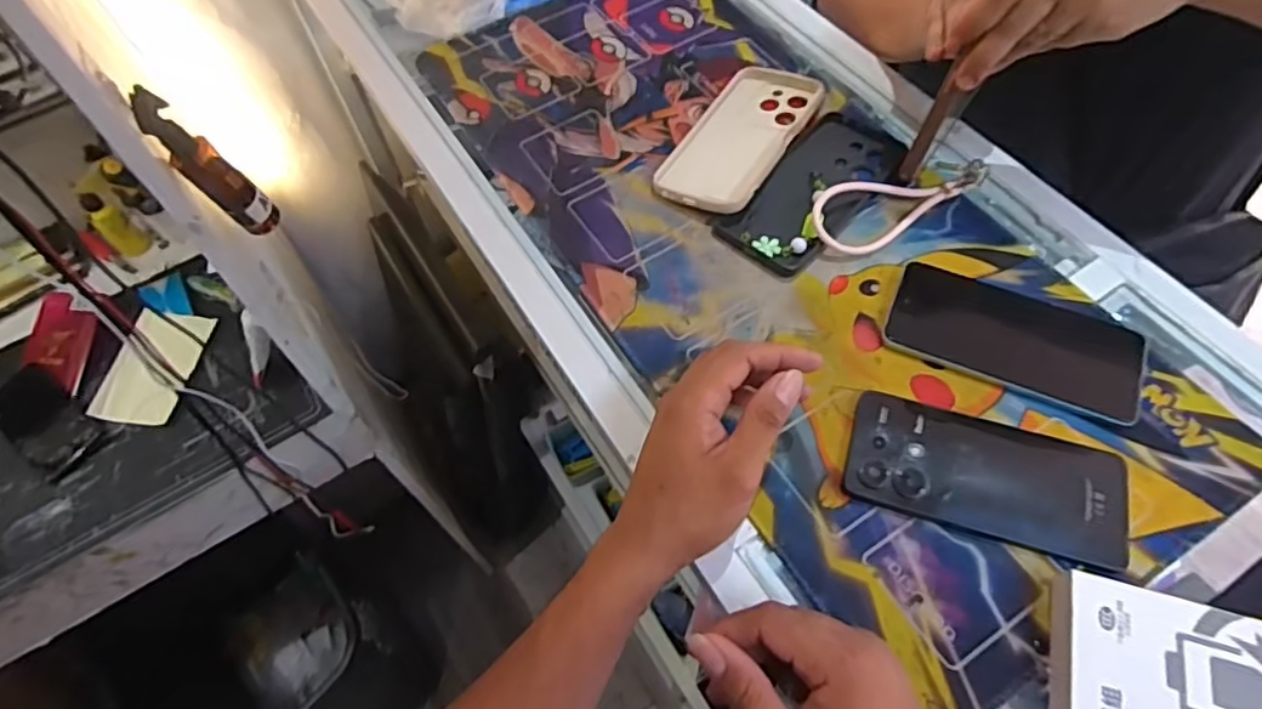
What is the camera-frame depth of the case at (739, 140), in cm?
57.1
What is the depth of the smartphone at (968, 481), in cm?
42.4
